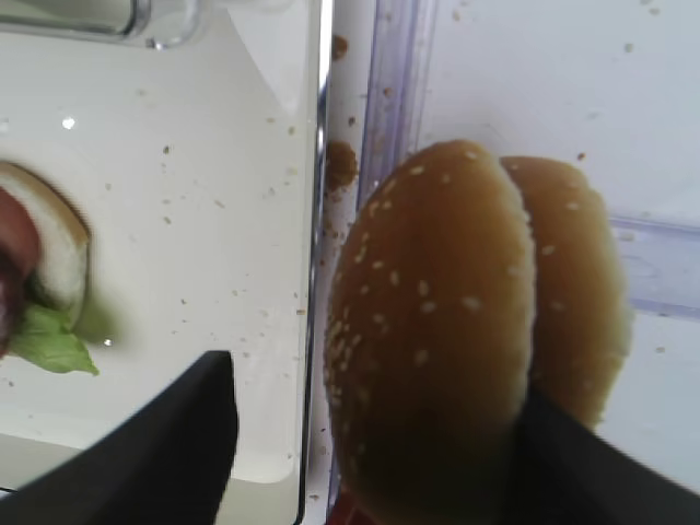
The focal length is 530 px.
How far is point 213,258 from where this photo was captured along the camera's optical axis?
213 mm

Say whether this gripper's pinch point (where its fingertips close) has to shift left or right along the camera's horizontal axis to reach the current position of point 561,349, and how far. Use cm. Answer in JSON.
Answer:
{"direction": "right", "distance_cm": 4.4}

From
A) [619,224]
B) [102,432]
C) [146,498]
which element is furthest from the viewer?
[102,432]

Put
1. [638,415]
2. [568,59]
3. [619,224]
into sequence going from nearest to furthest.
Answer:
[568,59]
[619,224]
[638,415]

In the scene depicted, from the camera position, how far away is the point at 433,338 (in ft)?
0.285

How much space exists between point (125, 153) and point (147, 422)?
0.138 m

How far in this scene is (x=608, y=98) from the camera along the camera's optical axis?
164mm

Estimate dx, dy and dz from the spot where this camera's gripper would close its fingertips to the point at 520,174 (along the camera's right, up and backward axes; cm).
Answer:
(4.0, 5.0, -0.7)

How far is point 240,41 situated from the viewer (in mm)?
173

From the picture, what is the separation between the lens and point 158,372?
24.8 cm

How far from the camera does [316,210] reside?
0.645 feet

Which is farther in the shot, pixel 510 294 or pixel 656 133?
pixel 656 133

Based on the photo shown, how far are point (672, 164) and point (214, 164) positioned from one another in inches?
6.01

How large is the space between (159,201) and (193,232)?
0.67 inches

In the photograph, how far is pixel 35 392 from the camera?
0.268 m

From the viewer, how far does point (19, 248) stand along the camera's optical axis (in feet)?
0.656

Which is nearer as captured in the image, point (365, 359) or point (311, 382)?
point (365, 359)

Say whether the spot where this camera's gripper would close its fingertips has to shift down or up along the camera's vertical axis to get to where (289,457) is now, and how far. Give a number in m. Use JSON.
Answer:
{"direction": "down", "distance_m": 0.070}

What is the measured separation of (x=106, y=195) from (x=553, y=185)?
0.165 meters

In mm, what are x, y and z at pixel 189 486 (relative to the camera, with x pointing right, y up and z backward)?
(-28, -40, -91)

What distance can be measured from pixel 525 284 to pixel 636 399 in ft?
0.513

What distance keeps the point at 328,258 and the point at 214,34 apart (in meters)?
0.088

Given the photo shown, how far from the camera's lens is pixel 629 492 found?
2.69 inches

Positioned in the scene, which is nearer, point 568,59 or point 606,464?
point 606,464

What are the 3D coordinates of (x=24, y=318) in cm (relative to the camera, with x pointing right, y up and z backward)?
(-12.8, -2.8, -21.0)

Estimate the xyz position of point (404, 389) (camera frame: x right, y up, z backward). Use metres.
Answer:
(0.008, -0.024, -0.087)

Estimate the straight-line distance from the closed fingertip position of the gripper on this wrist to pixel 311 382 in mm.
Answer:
121
